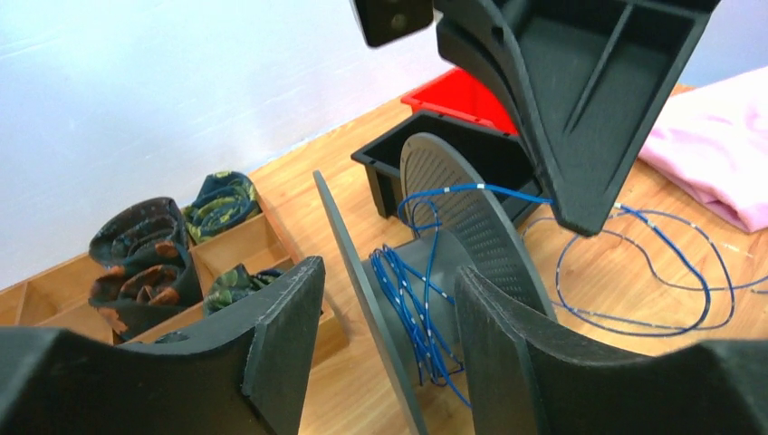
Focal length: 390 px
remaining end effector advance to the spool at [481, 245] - 3.0cm
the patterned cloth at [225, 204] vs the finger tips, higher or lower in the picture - higher
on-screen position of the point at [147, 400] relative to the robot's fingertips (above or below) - below
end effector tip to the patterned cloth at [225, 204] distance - 38.6cm
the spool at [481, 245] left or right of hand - right
